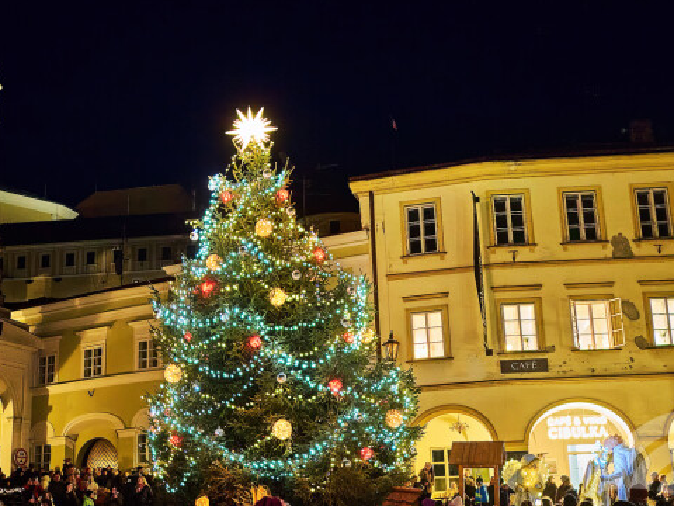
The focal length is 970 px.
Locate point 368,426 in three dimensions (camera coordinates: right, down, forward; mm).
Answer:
(642, 3535, 19711)

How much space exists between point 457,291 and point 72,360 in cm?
1777

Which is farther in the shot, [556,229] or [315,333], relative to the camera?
[556,229]

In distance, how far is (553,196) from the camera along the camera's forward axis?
106ft

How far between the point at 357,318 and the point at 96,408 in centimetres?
2171

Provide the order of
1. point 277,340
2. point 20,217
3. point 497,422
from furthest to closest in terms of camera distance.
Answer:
1. point 20,217
2. point 497,422
3. point 277,340

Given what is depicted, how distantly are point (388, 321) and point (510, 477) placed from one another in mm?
7362

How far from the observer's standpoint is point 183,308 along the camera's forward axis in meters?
20.5

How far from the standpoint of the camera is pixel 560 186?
32285 mm

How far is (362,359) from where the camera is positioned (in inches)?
797

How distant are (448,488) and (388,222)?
896 centimetres

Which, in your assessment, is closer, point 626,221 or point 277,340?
point 277,340

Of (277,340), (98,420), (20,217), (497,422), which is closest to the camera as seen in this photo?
(277,340)

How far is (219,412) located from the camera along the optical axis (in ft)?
64.6

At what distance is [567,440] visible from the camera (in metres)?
31.6

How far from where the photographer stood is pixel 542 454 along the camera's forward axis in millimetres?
27923

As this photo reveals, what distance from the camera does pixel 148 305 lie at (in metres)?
38.8

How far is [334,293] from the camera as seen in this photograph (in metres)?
20.7

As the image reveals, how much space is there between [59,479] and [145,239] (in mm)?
44064

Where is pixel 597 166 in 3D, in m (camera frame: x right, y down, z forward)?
(8.58, -2.84, 32.18)

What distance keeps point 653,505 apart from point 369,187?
2013 centimetres

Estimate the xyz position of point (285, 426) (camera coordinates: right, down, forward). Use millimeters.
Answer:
(-987, 3338, 18571)
